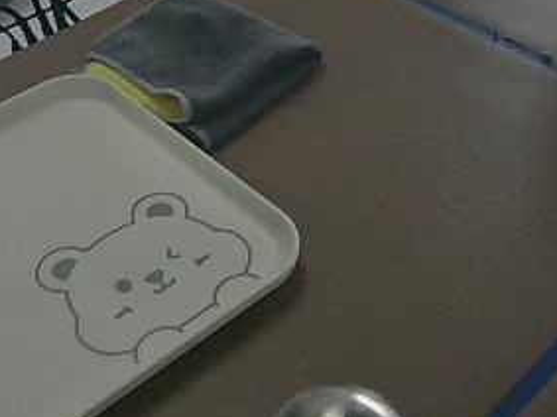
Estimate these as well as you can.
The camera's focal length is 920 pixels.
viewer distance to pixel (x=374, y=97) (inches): 23.2
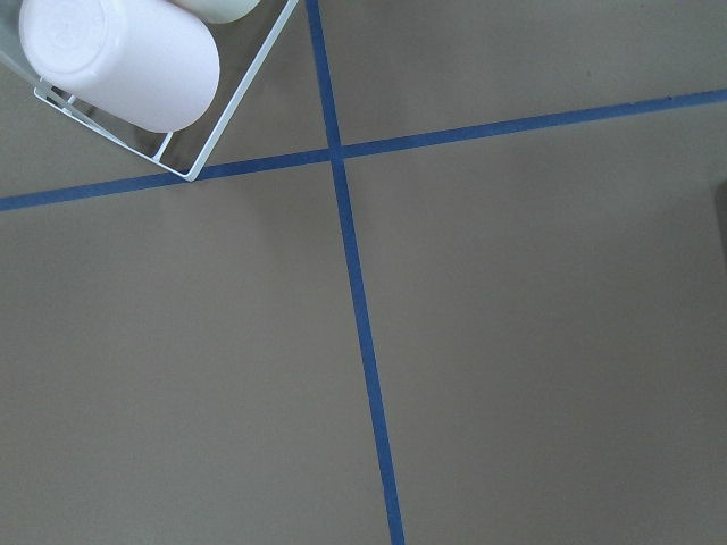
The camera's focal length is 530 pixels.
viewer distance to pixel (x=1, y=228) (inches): 15.6
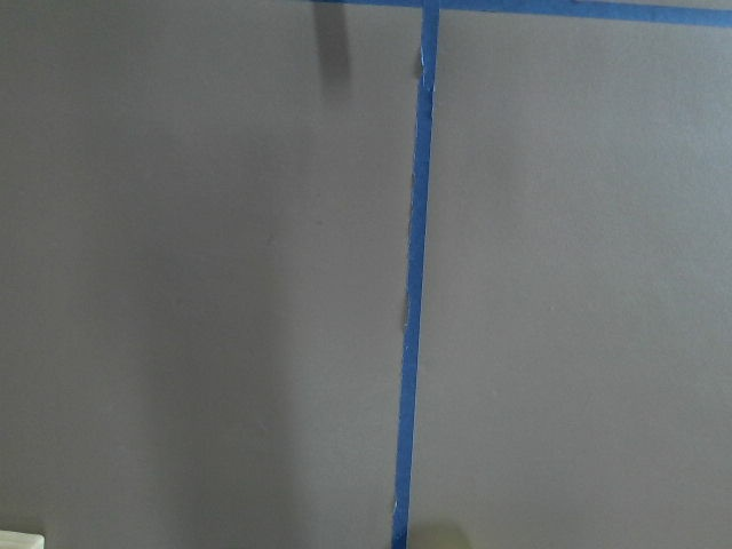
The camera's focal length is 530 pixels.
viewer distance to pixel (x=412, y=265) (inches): 13.2
